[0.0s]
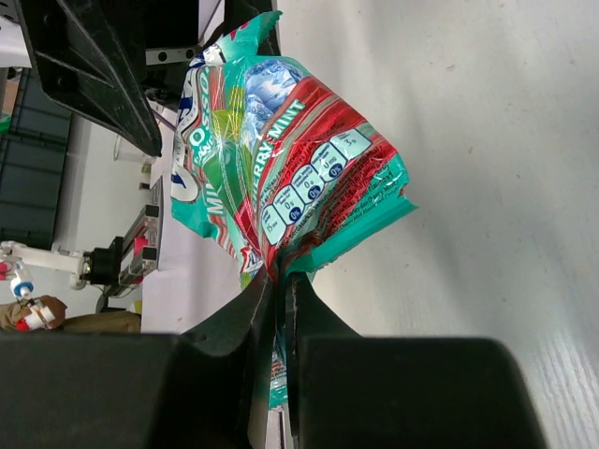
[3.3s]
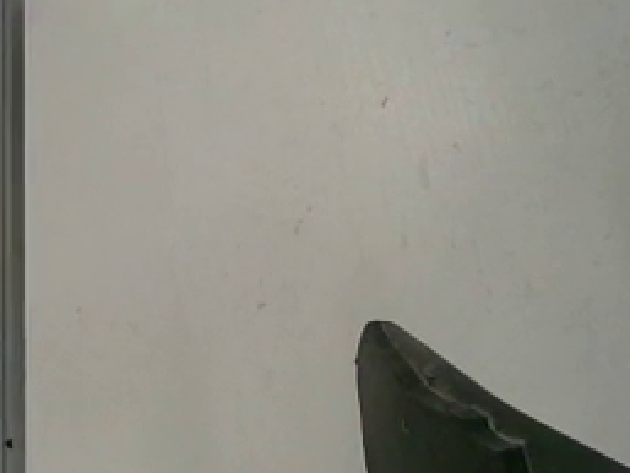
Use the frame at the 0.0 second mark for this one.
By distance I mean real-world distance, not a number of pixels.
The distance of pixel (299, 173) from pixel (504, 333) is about 6 inches.
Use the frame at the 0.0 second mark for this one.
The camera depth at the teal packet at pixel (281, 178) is 5 inches.
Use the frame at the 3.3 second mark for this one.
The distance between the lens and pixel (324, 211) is 15 inches.
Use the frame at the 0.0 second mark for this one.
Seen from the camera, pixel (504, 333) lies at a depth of 8 inches.
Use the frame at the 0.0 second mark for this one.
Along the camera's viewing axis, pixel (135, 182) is 98 inches out.
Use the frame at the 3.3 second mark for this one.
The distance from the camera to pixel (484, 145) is 13 inches.
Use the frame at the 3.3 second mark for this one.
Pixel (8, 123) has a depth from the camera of 20 inches.
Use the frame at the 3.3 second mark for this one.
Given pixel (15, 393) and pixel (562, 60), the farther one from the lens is pixel (15, 393).
